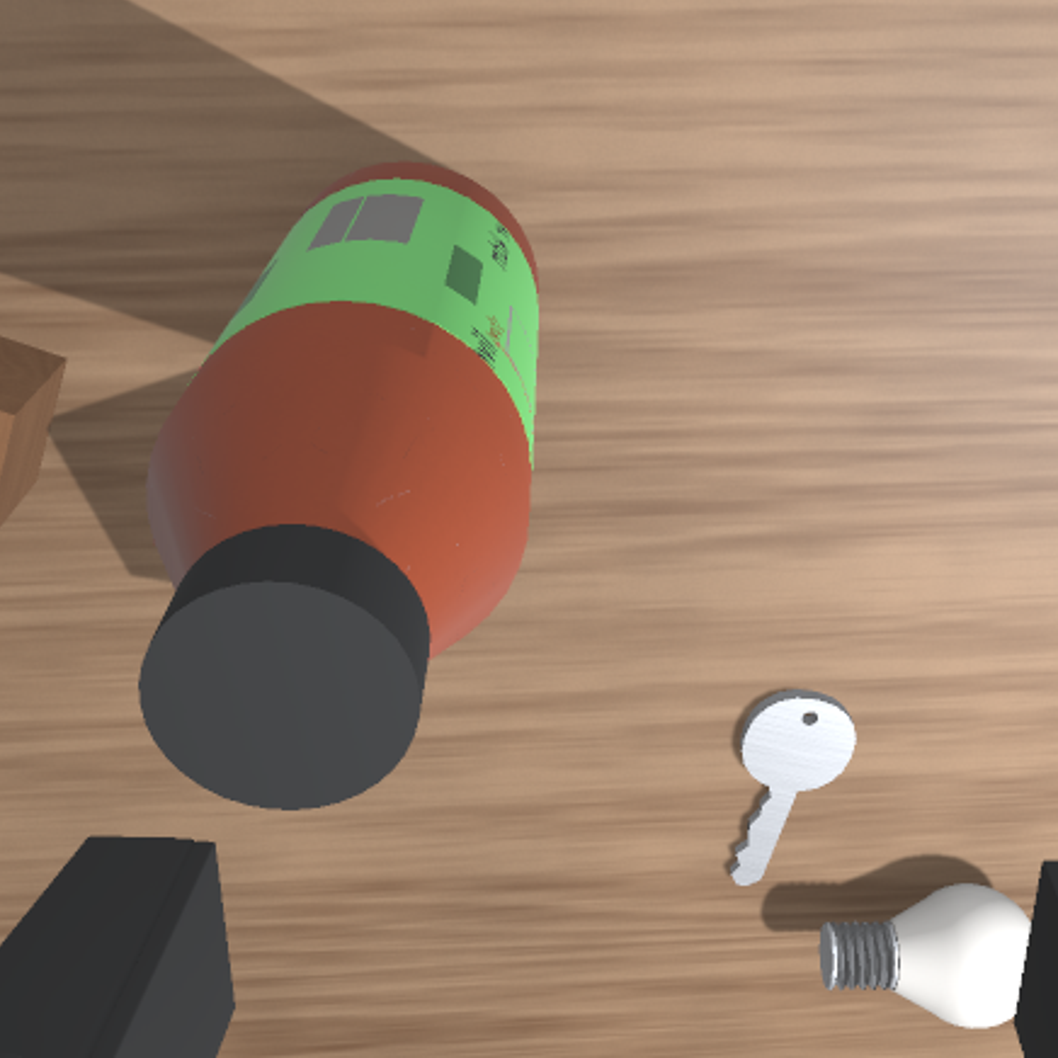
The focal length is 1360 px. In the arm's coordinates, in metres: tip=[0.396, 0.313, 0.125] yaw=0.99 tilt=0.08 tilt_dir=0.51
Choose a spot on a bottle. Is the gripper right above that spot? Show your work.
Bottle: at (343, 488)
Where the gripper would land: (585, 236)
Offset right in the image ≈ -0.031 m
Offset up in the image ≈ 0.004 m
Image right, in the arm's axes = (cos(yaw), sin(yaw)) = (cos(0.99), sin(0.99)) = (0.549, 0.836)
Image up, in the arm's axes = (-sin(yaw), cos(yaw)) = (-0.836, 0.549)
Move = offset right × image right + offset up × image up = -0.031 × (0.549, 0.836) + 0.004 × (-0.836, 0.549) = (-0.020, -0.024) m
New position = tip + move = (0.396, 0.313) + (-0.020, -0.024) = (0.376, 0.289) m
Distance to move = √((-0.020)² + (-0.024)²) = 0.031 m
Lined up (within 0.02 m)? 0.031 ≥ 0.02, so no
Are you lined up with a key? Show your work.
Key: at (787, 765)
Where the gripper would land: (585, 236)
Offset right in the image ≈ 0.051 m
Offset up in the image ≈ -0.132 m
Image right, in the arm's axes = (cos(yaw), sin(yaw)) = (cos(0.99), sin(0.99)) = (0.549, 0.836)
Image up, in the arm's axes = (-sin(yaw), cos(yaw)) = (-0.836, 0.549)
Move = offset right × image right + offset up × image up = 0.051 × (0.549, 0.836) + (-0.132) × (-0.836, 0.549) = (0.138, -0.030) m
New position = tip + move = (0.396, 0.313) + (0.138, -0.030) = (0.534, 0.283) m
Distance to move = √(0.138² + (-0.030)²) = 0.141 m
Lined up (within 0.02 m)? 0.141 ≥ 0.02, so no
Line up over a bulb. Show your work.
Bulb: at (937, 954)
Where the gripper would land: (585, 236)
Offset right in the image ≈ 0.088 m
Offset up in the image ≈ -0.173 m
Image right, in the arm's axes = (cos(yaw), sin(yaw)) = (cos(0.99), sin(0.99)) = (0.549, 0.836)
Image up, in the arm's axes = (-sin(yaw), cos(yaw)) = (-0.836, 0.549)
Move = offset right × image right + offset up × image up = 0.088 × (0.549, 0.836) + (-0.173) × (-0.836, 0.549) = (0.193, -0.021) m
New position = tip + move = (0.396, 0.313) + (0.193, -0.021) = (0.589, 0.292) m
Distance to move = √(0.193² + (-0.021)²) = 0.194 m
Lined up before the move (within 0.02 m)? 0.194 ≥ 0.02, so no
